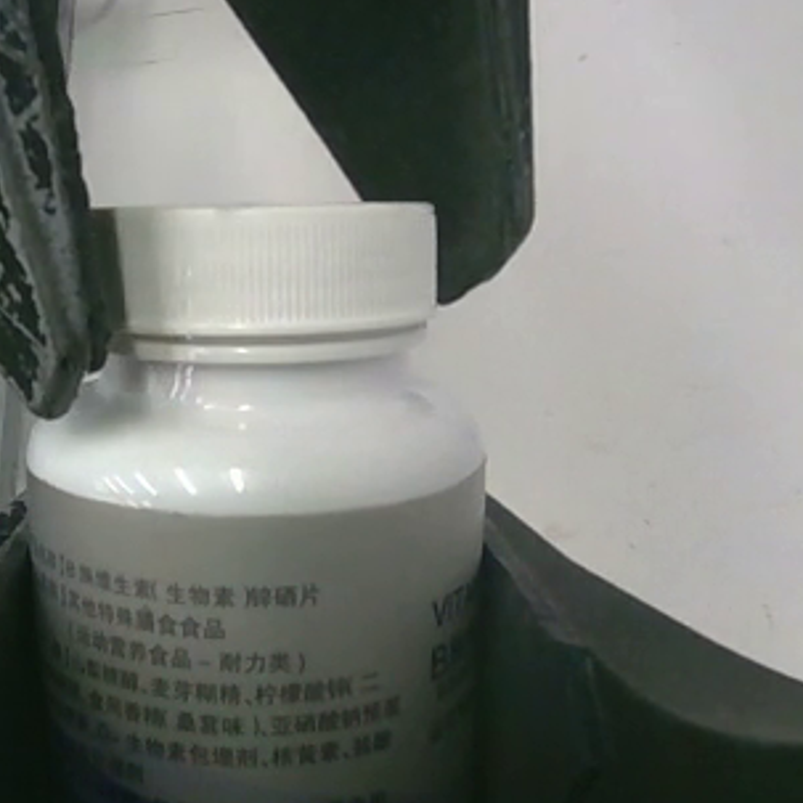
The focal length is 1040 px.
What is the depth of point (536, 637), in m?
0.093
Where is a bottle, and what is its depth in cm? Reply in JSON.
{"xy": [258, 502], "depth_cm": 9.2}
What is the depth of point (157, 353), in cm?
9.8
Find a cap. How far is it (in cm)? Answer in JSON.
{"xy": [335, 266], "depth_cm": 9.6}
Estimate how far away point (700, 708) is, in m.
0.069
